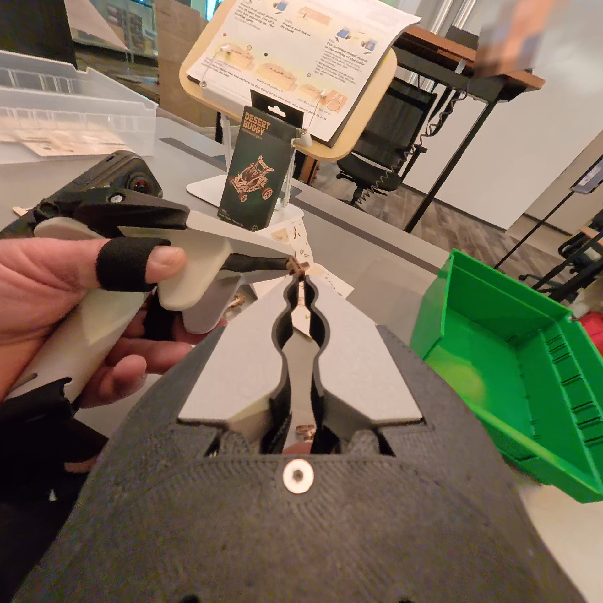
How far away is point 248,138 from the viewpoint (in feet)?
1.330

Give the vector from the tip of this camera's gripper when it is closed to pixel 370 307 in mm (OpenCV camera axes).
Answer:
(116, 25, 275)

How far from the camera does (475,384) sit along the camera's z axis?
370mm

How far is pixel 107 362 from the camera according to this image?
15.3cm

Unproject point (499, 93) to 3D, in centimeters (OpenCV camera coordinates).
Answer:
(109.2, -114.5, 139.5)

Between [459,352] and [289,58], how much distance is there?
1.896 feet

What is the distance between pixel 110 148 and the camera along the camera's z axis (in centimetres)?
50.7

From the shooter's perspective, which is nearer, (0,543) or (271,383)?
(271,383)

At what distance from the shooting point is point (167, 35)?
261.0 cm

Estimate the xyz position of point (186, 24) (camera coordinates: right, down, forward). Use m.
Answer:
(-1.149, -2.765, 2.526)

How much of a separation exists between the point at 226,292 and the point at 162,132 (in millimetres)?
796

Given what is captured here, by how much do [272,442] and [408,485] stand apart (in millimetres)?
207

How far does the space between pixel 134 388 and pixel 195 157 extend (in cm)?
69.1

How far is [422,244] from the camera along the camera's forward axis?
0.717 metres

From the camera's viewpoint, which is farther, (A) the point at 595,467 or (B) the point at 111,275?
(A) the point at 595,467

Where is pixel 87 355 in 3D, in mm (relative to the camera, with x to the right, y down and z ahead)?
(-114, 29, 135)

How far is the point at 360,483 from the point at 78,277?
0.149 metres

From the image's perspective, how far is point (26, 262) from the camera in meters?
0.115

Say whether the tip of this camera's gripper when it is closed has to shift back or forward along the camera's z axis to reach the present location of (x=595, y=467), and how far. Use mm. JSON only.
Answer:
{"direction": "forward", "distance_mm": 107}

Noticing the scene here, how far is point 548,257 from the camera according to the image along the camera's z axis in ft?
12.906

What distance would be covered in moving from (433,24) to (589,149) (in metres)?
3.221

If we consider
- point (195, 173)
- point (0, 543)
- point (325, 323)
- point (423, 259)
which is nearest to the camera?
point (325, 323)

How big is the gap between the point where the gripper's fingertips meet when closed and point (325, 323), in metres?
0.061

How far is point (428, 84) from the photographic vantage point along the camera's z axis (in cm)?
266.1

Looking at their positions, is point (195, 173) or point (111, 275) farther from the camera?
point (195, 173)

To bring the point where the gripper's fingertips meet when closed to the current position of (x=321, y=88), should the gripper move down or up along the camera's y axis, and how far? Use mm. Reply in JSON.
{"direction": "up", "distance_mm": 348}

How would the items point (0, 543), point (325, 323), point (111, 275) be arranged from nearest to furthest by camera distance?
point (325, 323) < point (111, 275) < point (0, 543)
